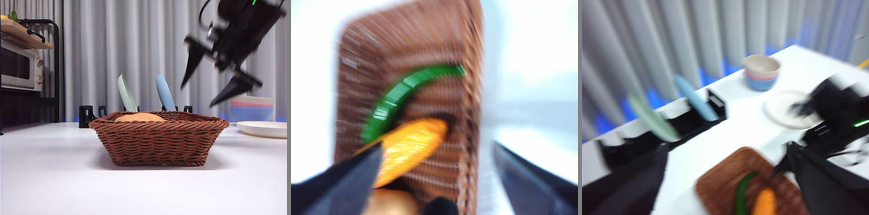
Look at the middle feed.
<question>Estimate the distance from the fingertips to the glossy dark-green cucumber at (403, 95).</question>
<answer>12.5 cm from the fingertips.</answer>
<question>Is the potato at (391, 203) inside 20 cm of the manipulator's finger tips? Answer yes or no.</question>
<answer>Yes</answer>
